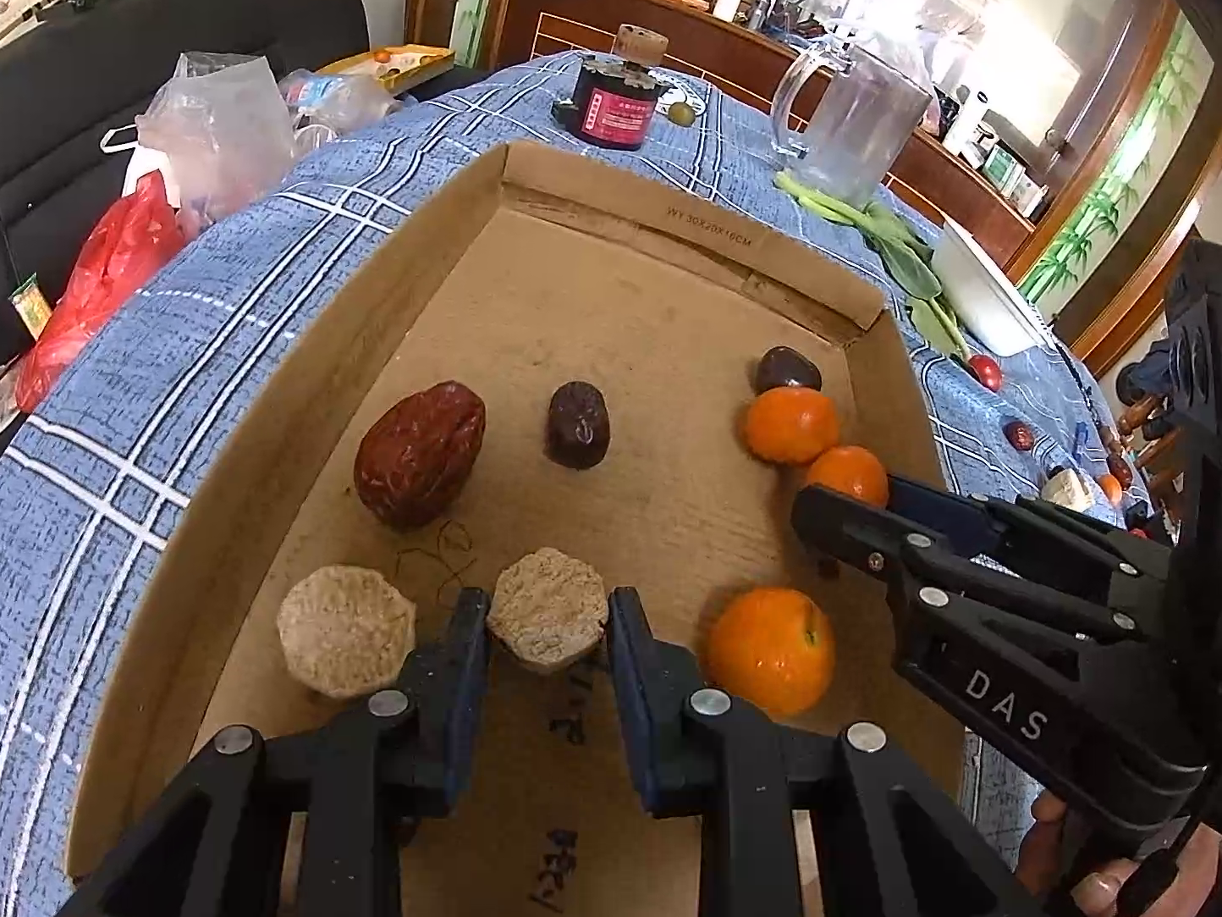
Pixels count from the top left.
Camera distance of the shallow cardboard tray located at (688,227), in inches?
roughly 8.5 in
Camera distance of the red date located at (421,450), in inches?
roughly 4.9 in
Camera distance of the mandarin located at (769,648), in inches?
roughly 4.4 in
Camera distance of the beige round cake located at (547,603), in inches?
roughly 4.4 in
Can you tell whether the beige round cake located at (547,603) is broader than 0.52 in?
yes
